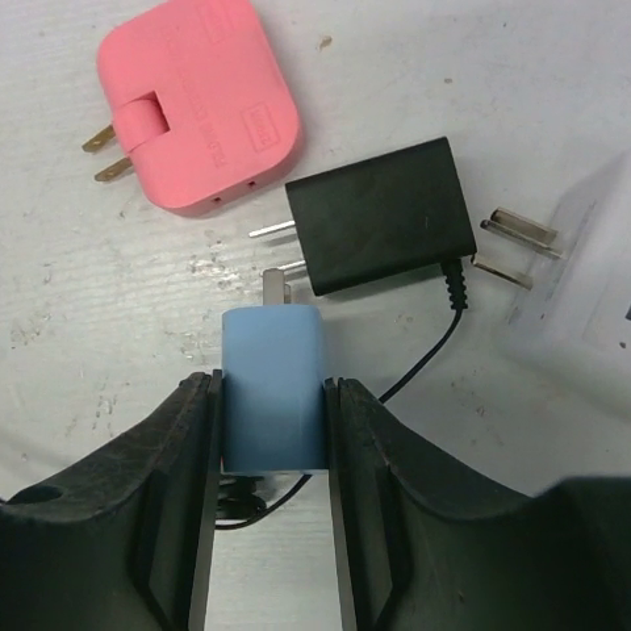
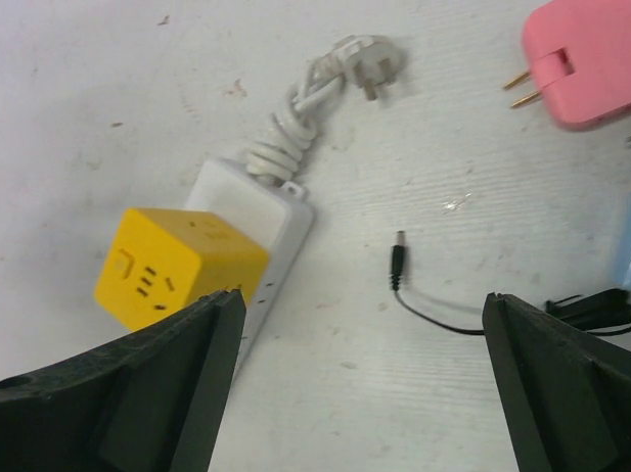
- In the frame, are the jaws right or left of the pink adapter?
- Left.
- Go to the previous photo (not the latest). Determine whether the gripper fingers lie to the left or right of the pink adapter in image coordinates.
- Right.
